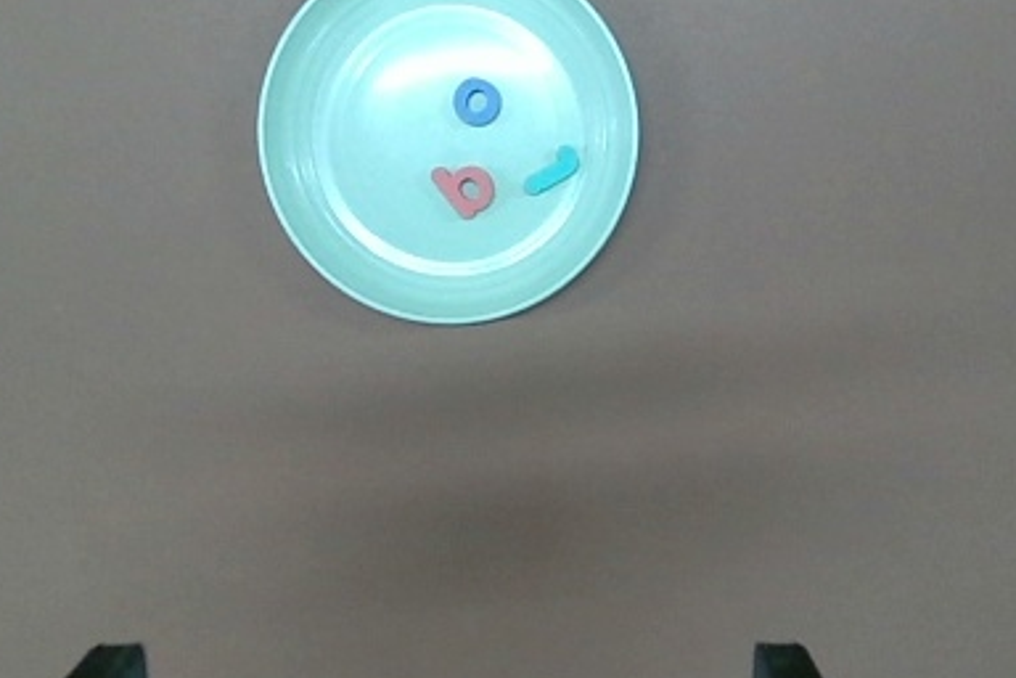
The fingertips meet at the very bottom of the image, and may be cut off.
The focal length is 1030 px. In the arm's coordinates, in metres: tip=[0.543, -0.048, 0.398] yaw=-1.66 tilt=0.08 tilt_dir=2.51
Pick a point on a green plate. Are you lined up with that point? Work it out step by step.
Green plate: at (448, 120)
Going straight down, the gripper lands at: (530, 282)
Gap right in the image ~ -0.043 m
Gap up in the image ~ 0.086 m
Image right, in the arm's axes = (cos(yaw), sin(yaw)) = (cos(-1.66), sin(-1.66)) = (-0.089, -0.996)
Image up, in the arm's axes = (-sin(yaw), cos(yaw)) = (0.996, -0.089)
Move = gap right * image right + gap up * image up = -0.043 * (-0.089, -0.996) + 0.086 * (0.996, -0.089) = (0.089, 0.035) m
Target = tip + move = (0.543, -0.048) + (0.089, 0.035) = (0.632, -0.013) m
Length of the move = sqrt(0.089**2 + 0.035**2) = 0.096 m
Lined up (within 0.02 m)? 0.096 >= 0.02, so no
